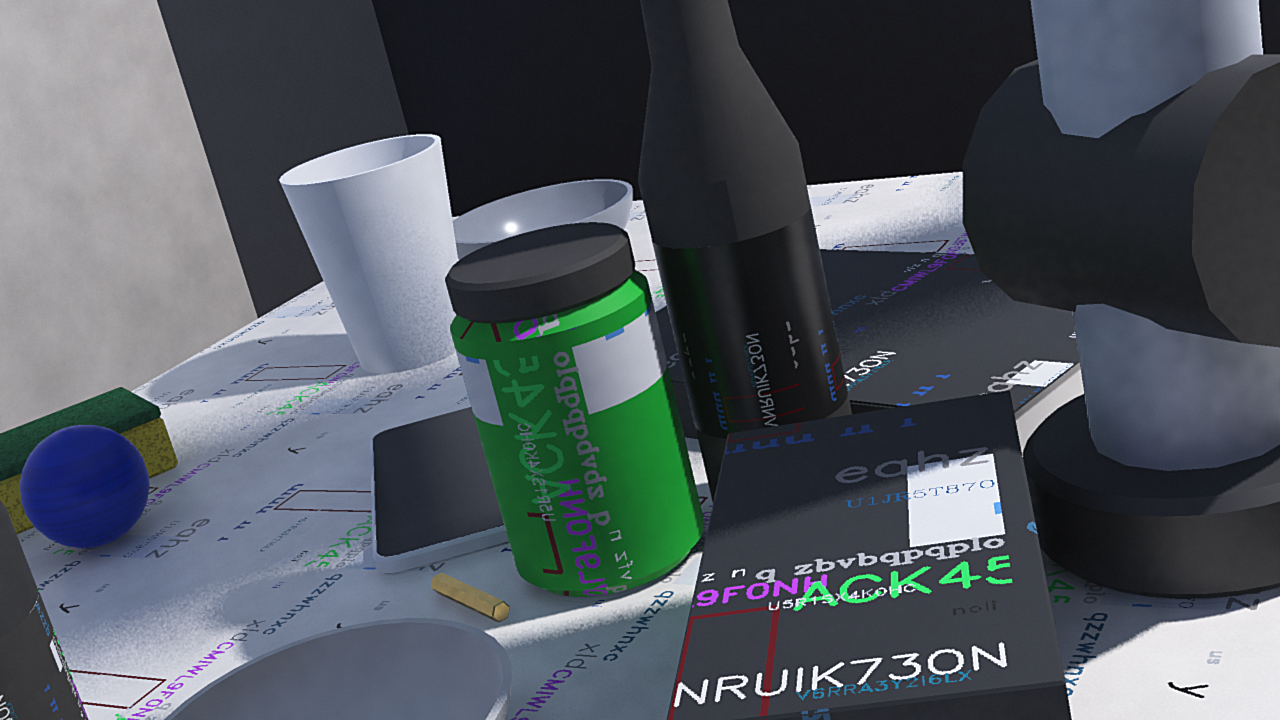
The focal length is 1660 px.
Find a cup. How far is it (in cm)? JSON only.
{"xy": [382, 246], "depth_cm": 88.3}
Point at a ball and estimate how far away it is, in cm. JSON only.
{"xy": [84, 486], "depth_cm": 73.8}
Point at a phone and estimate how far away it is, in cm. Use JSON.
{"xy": [431, 494], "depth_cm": 71.5}
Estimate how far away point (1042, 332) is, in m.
0.680
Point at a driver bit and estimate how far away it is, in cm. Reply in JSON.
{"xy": [470, 597], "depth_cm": 61.6}
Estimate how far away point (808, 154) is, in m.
4.030
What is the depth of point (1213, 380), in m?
0.508
